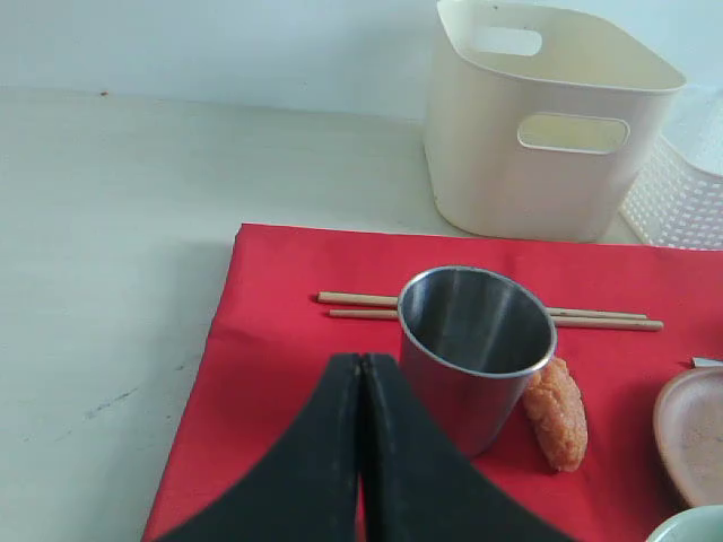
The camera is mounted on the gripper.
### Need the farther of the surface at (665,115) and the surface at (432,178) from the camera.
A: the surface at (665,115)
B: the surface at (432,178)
B

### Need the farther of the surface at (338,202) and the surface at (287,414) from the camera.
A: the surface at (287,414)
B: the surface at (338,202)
B

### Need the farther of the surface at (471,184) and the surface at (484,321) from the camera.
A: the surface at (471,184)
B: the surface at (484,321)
A

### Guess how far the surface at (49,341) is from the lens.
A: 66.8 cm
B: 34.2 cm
B

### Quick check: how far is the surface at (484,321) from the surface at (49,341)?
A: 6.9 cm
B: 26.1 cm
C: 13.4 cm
B

